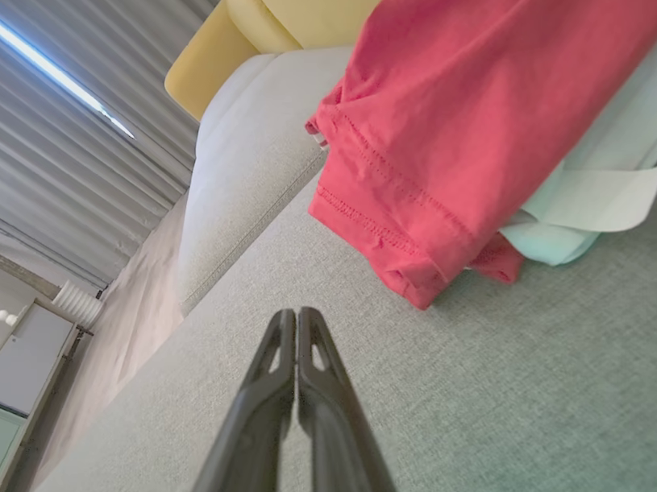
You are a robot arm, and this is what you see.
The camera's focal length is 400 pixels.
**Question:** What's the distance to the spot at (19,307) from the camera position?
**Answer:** 2.88 m or so.

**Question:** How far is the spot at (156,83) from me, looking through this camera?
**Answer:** About 3.28 m.

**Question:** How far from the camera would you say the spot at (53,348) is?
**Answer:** It's 2.44 m away.

